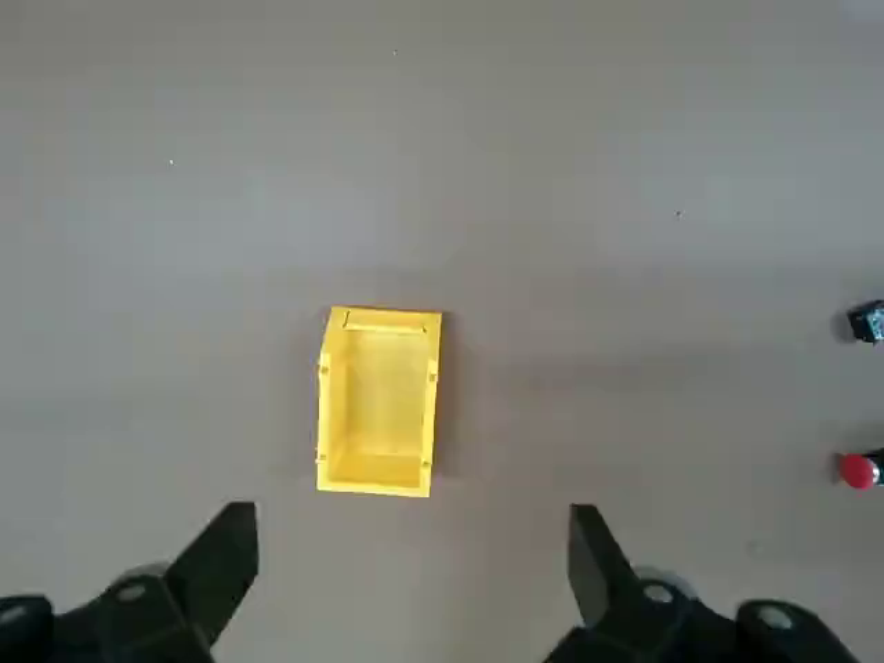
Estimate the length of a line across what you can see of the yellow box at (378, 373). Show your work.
Physical size: about 18.8 cm
Opposite edges: (371, 492), (382, 309)
Size in the image = sqrt((382 - 371)^2 + (492 - 309)^2) = 183 px
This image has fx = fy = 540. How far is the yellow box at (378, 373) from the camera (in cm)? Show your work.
Depth = focal length * physical size / size in the image = 540 * 18.8 / 183 = 55.5 cm
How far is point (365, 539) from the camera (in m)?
0.626
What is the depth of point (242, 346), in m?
0.588
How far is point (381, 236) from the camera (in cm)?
56.6
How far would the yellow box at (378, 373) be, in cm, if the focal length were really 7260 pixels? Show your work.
Depth = focal length * physical size / size in the image = 7260 * 18.8 / 183 = 745.8 cm
